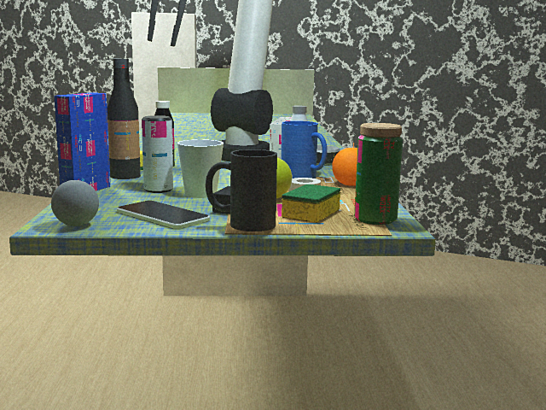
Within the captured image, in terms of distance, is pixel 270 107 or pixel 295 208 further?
pixel 270 107

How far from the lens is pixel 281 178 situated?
1.055 m

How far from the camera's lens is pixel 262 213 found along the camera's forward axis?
89.6 cm

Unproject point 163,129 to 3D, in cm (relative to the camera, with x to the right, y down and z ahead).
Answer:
(-19.3, -13.3, 110.6)

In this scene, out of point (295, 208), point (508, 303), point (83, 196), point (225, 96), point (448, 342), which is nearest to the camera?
point (83, 196)

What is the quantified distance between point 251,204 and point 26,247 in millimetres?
316

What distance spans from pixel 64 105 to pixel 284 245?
1.518 feet

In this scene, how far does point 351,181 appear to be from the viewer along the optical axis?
1.185 meters

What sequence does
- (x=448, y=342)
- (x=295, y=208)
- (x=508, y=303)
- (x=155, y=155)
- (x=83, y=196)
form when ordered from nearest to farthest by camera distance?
(x=83, y=196)
(x=295, y=208)
(x=155, y=155)
(x=448, y=342)
(x=508, y=303)

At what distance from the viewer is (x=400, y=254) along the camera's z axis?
897 millimetres

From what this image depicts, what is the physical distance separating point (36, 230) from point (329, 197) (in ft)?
1.433

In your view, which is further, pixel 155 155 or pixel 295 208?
pixel 155 155

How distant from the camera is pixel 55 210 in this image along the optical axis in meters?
0.890

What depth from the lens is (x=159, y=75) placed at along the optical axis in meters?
2.461

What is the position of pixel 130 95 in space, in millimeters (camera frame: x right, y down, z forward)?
(-276, -213, 1223)

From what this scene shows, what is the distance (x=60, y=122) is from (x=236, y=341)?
139.1cm

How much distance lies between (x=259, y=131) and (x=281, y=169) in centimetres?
41.6

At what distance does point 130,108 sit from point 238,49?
1.154ft

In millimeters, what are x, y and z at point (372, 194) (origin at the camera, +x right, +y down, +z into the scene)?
(147, -16, 932)

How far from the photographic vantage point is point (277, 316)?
2.503 m

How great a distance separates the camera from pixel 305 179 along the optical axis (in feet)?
3.848

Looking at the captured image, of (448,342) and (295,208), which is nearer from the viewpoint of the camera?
(295,208)

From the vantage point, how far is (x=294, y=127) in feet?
4.021
